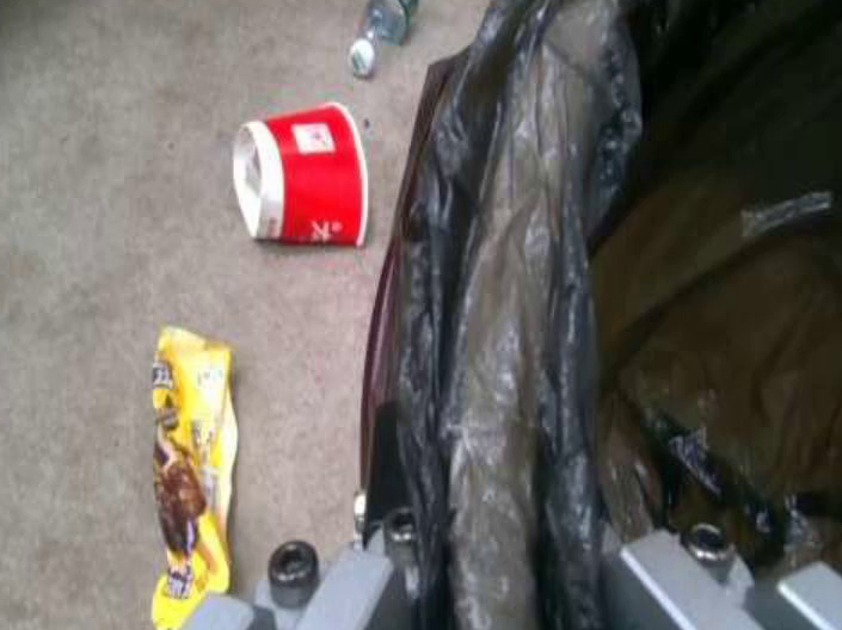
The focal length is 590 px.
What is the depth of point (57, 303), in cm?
55.5
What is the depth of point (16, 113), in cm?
70.5
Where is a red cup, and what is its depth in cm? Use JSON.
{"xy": [297, 161], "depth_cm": 56.8}
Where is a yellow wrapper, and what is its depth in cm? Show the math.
Pixel: (194, 457)
Opposite edges: (154, 480), (231, 480)
Size in pixels = 231 − 154 = 77 px
Real size ≈ 5.8 cm
Depth = focal length × real size / size in pixels = 590 × 5.8 / 77 = 44.4 cm
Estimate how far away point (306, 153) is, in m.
0.572
